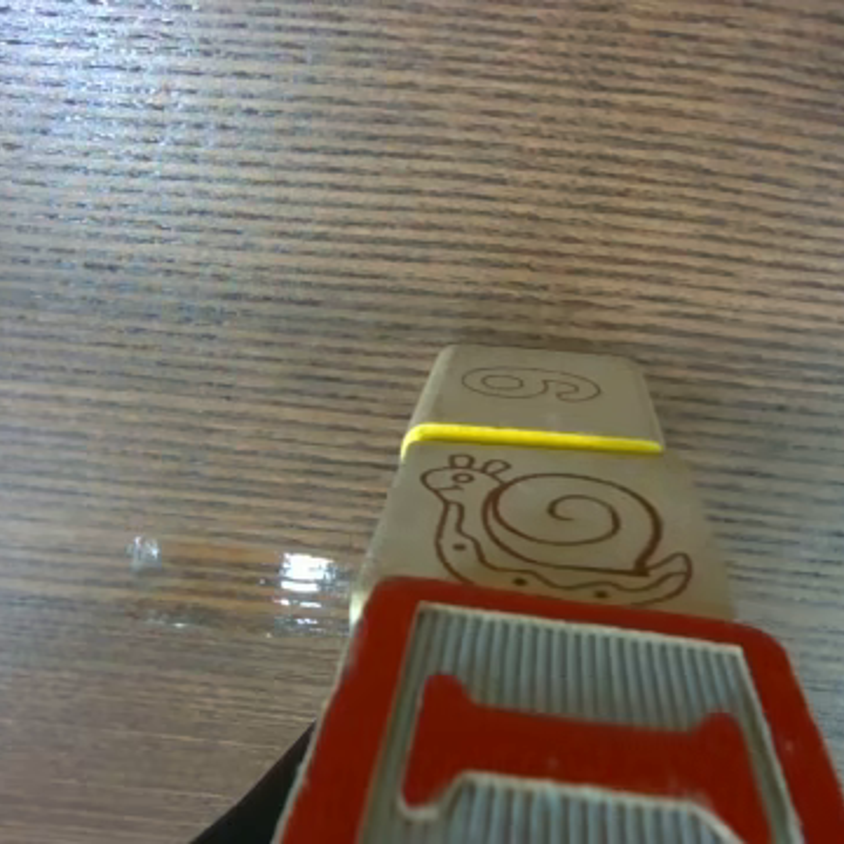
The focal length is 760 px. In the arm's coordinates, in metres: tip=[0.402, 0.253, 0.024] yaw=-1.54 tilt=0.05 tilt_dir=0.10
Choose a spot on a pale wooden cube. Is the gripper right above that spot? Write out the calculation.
Pale wooden cube: at (575, 526)
Where the gripper would land: (530, 547)
Error right in the image ≈ 0.005 m
Error up in the image ≈ 0.031 m
Image right, in the arm's axes = (cos(yaw), sin(yaw)) = (cos(-1.54), sin(-1.54)) = (0.031, -1.000)
Image up, in the arm's axes = (-sin(yaw), cos(yaw)) = (1.000, 0.031)
Move = error right × image right + error up × image up = 0.005 × (0.031, -1.000) + 0.031 × (1.000, 0.031) = (0.031, -0.004) m
Target = tip + move = (0.402, 0.253) + (0.031, -0.004) = (0.433, 0.249) m
Length of the move = √(0.031² + (-0.004)²) = 0.031 m
Lined up (within 0.02 m)? 0.031 ≥ 0.02, so no
